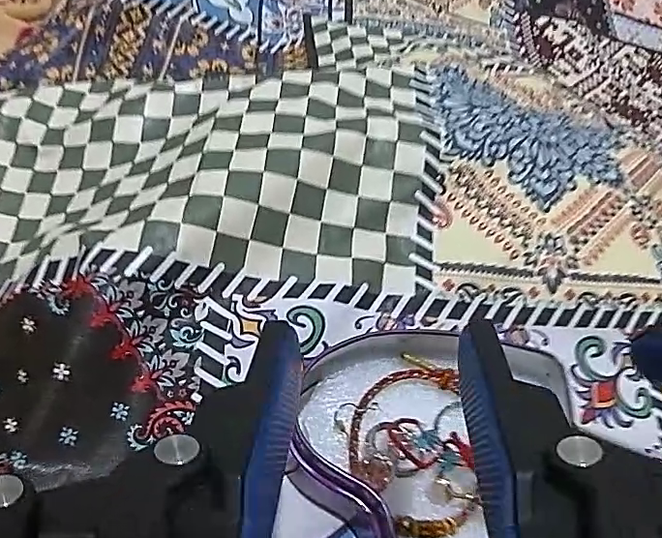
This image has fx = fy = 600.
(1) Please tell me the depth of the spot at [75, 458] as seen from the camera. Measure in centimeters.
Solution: 19.4
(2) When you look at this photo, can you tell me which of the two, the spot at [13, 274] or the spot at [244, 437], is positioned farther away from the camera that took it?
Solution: spot at [13, 274]
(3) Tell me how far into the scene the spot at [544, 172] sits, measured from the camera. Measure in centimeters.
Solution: 27.9
